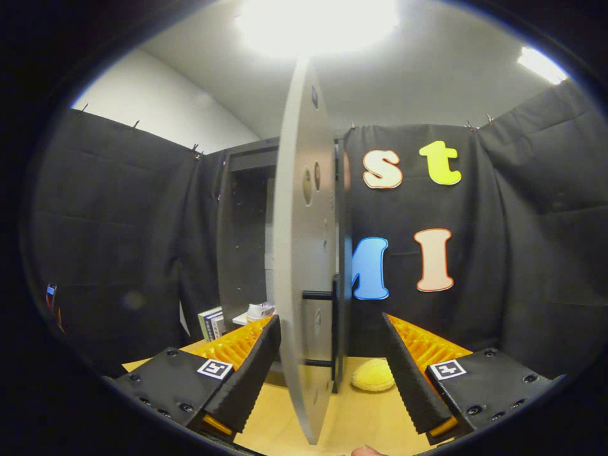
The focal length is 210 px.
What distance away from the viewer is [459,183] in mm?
774

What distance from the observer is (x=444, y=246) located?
2.446 ft

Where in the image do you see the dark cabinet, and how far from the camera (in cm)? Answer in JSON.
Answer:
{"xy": [245, 234], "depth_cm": 73.8}

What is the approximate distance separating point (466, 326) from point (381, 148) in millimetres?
1096

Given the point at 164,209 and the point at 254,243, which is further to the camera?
the point at 164,209

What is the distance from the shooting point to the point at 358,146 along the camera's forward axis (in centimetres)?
99.1

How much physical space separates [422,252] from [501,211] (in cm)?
49.2

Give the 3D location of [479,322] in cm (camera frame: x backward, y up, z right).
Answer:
(-58.8, -49.6, 77.6)

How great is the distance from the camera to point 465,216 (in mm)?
736

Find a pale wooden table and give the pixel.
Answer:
[362, 421]

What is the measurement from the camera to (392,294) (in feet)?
2.54

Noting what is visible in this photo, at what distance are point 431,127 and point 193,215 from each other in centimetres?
159.0

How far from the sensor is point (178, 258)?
3.952 feet

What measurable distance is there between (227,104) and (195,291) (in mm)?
2297

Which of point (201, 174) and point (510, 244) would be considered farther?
point (201, 174)

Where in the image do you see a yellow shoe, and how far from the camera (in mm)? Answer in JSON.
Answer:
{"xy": [373, 375], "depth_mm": 442}

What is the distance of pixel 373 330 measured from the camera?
0.76 meters

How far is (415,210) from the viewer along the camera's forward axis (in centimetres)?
82.4

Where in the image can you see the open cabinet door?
[303,253]

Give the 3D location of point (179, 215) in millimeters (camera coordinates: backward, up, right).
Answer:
(-1237, 104, -856)
